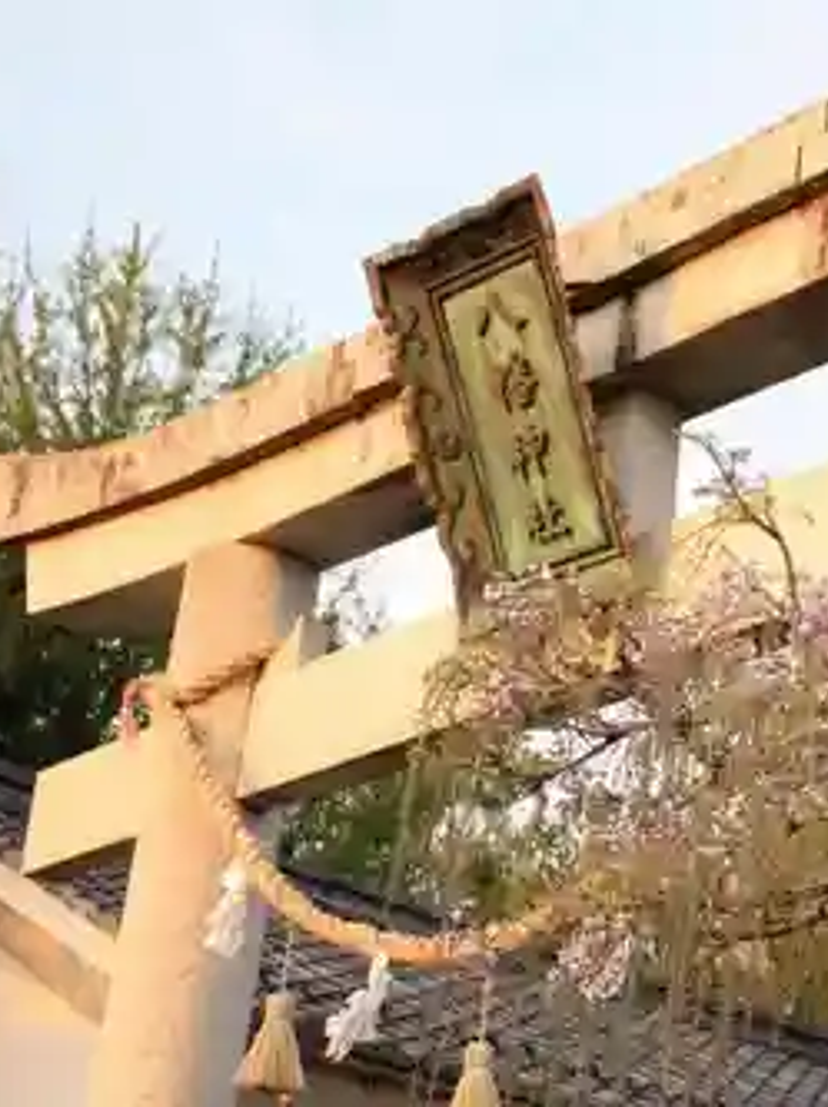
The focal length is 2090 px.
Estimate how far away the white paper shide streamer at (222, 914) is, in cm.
587.1
